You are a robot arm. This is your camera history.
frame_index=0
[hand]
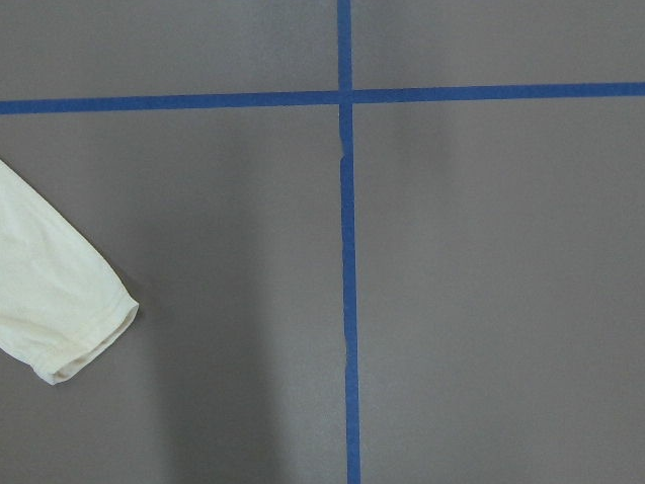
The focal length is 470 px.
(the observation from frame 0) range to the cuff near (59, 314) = 35.2 cm
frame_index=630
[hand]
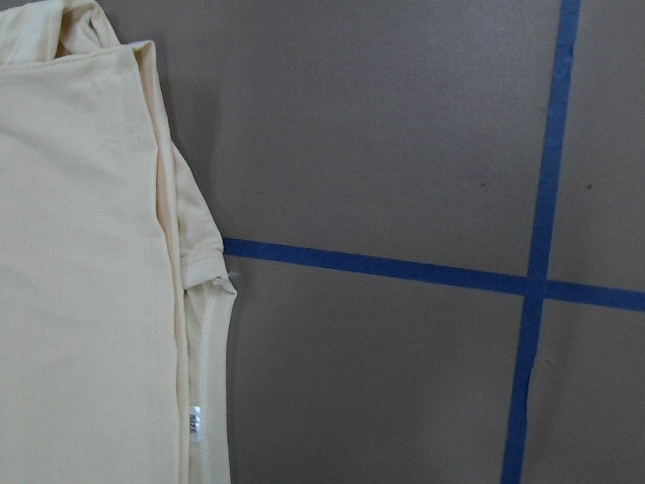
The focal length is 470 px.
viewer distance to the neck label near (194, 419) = 26.7 cm
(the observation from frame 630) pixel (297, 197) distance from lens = 26.7 cm
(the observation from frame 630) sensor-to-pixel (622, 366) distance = 24.2 cm
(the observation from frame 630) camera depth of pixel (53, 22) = 27.3 cm
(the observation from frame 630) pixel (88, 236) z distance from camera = 27.3 cm
